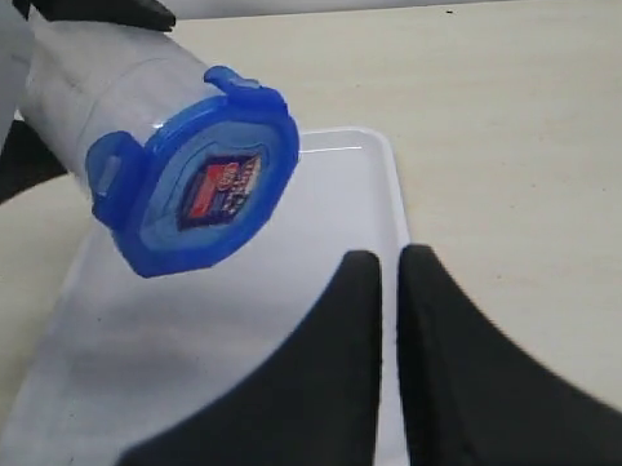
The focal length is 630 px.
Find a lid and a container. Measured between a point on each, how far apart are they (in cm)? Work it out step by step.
Lid: pixel (154, 203), depth ≈ 19.8 cm
Container: pixel (180, 146), depth ≈ 19.2 cm
Offset in the image plane ≈ 2.0 cm
Depth offset = 19.8 - 19.2 = 0.6 cm
Straight-line distance = √(offset in the image plane² + depth offset²) = √(2.0² + 0.6²) = 2.1 cm
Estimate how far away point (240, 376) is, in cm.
31.1
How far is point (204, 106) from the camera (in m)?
0.195
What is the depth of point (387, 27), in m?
0.648
